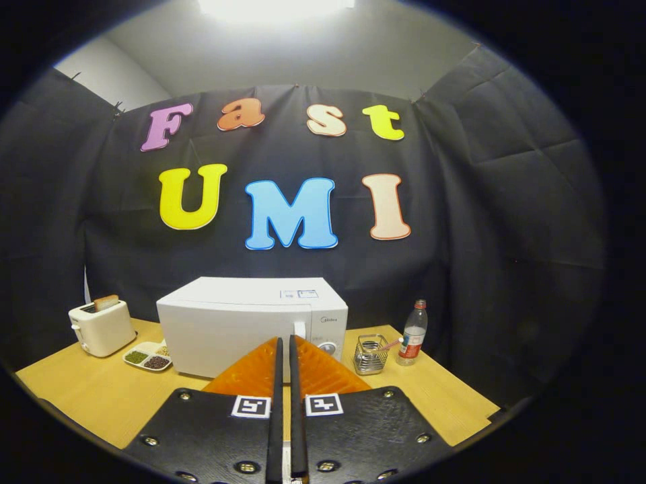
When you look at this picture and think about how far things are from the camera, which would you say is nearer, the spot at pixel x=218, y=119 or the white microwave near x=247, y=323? The white microwave near x=247, y=323
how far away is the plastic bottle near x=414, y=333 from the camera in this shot 0.470 m
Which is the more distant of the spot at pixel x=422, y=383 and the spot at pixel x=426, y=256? The spot at pixel x=426, y=256
